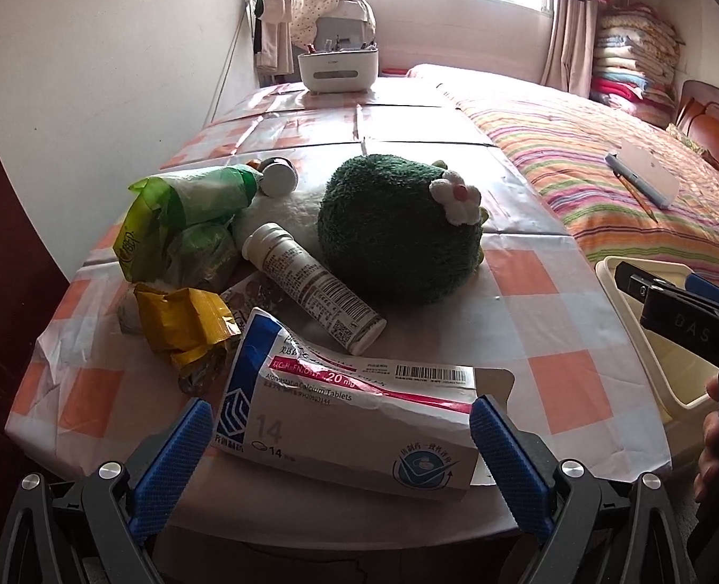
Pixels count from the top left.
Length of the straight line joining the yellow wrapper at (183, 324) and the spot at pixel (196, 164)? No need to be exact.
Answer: 39 centimeters
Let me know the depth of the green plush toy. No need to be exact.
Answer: 17 centimeters
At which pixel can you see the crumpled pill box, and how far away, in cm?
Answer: (349, 419), 13 centimeters
